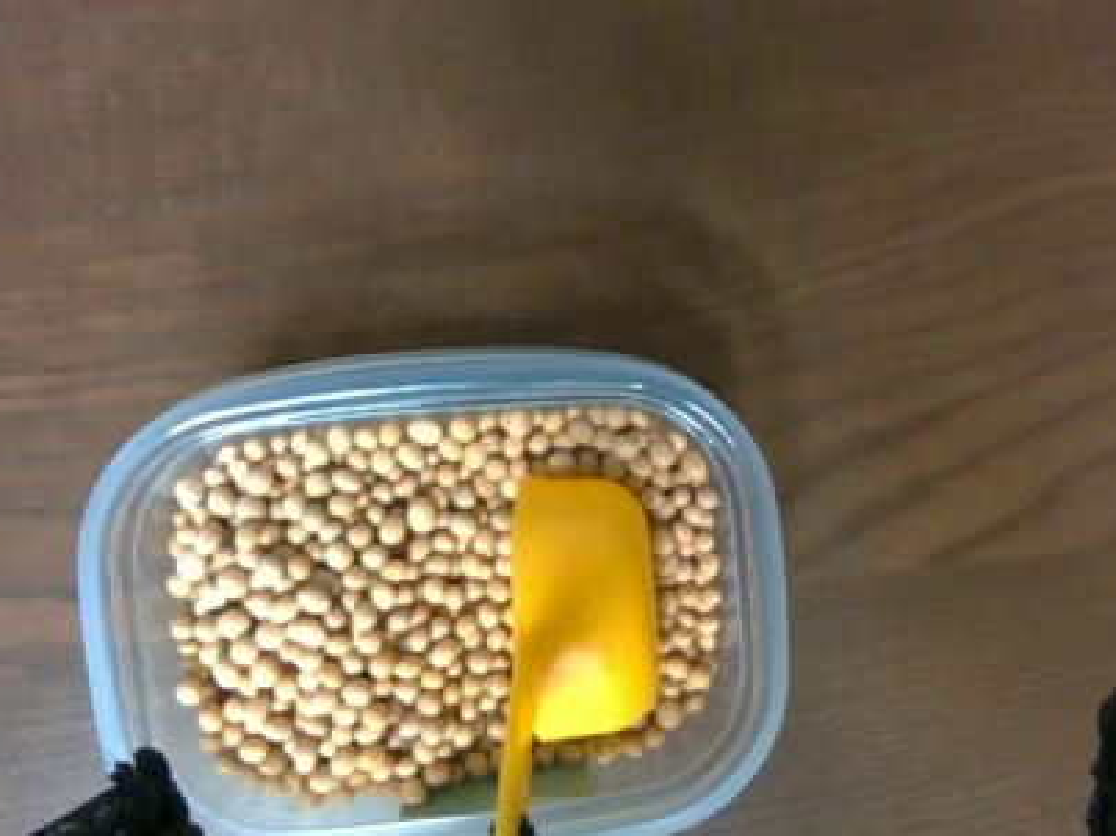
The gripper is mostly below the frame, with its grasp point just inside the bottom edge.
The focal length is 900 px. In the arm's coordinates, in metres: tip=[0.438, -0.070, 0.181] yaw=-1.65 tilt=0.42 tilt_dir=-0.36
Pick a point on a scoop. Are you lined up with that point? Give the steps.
Scoop: pixel (580, 555)
Spot straight below the gripper: (551, 632)
Error right in the image ≈ 0.007 m
Error up in the image ≈ 0.018 m
Image right, in the arm's axes = (cos(yaw), sin(yaw)) = (cos(-1.65), sin(-1.65)) = (-0.079, -0.997)
Image up, in the arm's axes = (-sin(yaw), cos(yaw)) = (0.997, -0.079)
Move = error right × image right + error up × image up = 0.007 × (-0.079, -0.997) + 0.018 × (0.997, -0.079) = (0.017, -0.008) m
Goal = tip + move = (0.438, -0.070) + (0.017, -0.008) = (0.455, -0.078) m
Distance to move = √(0.017² + (-0.008)²) = 0.019 m
Lined up (within 0.02 m)? 0.019 < 0.02, so yes
